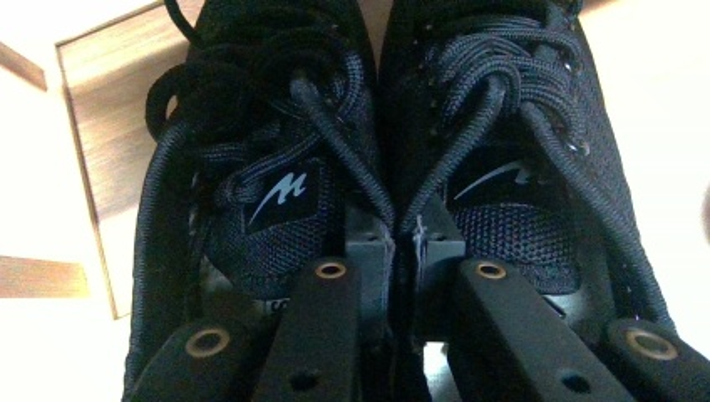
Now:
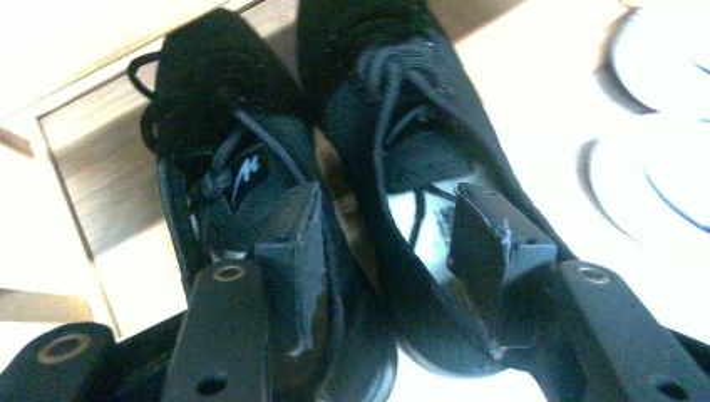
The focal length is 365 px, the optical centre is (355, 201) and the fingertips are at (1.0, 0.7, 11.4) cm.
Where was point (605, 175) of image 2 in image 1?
out of view
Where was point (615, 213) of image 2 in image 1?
out of view
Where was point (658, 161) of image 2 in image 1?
out of view
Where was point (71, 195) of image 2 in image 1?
[82, 142]
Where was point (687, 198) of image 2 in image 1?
out of view
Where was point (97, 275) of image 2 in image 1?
[100, 242]
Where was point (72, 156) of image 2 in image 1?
[90, 96]
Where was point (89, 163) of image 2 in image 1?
[107, 107]
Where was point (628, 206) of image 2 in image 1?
out of view
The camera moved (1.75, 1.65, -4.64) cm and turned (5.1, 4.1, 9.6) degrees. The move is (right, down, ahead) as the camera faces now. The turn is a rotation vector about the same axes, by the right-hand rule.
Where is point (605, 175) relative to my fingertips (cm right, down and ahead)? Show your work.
Match in image 1: out of view, so can't triangulate
Depth ≈ 21.4 cm
Right of the camera ≈ 14.8 cm
Down from the camera ≈ -1.6 cm
From the fingertips = (right, down, depth) - fingertips = (14.8, -1.6, 21.4) - (1.0, 0.7, 11.4) = (13.8, -2.3, 10.0) cm
Would the fingertips close on that exact spot? no
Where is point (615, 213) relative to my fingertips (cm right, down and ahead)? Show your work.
Match in image 1: out of view, so can't triangulate
Depth ≈ 21.5 cm
Right of the camera ≈ 15.5 cm
Down from the camera ≈ 0.7 cm
From the fingertips = (right, down, depth) - fingertips = (15.5, 0.7, 21.5) - (1.0, 0.7, 11.4) = (14.5, 0.0, 10.1) cm
Would the fingertips close on that exact spot? no
